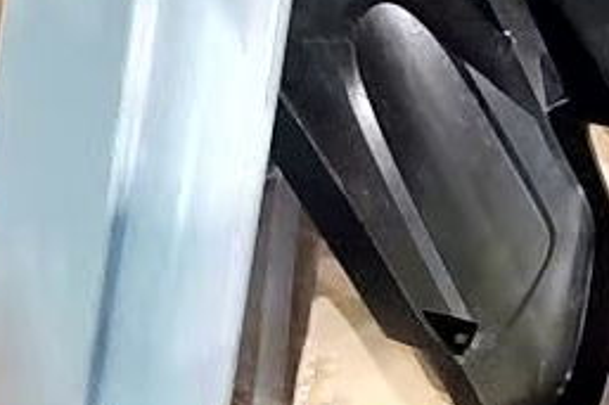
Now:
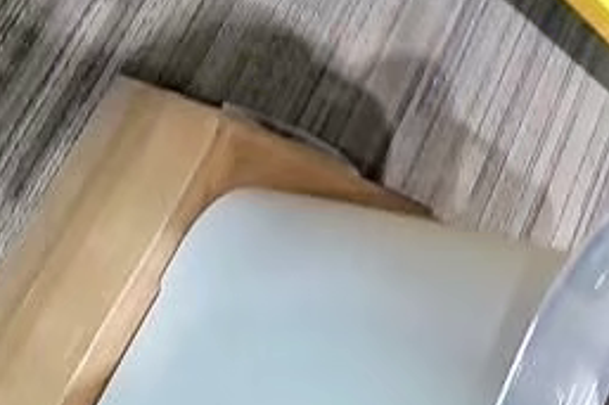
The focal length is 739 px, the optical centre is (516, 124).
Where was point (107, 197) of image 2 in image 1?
out of view
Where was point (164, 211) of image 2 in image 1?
out of view
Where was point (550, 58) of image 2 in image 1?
out of view
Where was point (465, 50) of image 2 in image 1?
out of view
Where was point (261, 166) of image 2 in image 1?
out of view
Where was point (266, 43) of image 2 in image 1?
out of view
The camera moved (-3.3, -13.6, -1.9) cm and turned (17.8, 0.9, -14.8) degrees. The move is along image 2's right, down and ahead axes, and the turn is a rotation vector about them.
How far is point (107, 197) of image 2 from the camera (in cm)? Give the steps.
Same point in image 1: out of view, so can't triangulate
Depth by eye ~ 42.7 cm
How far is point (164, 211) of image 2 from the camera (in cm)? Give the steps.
Same point in image 1: out of view, so can't triangulate
Depth by eye ~ 39.2 cm
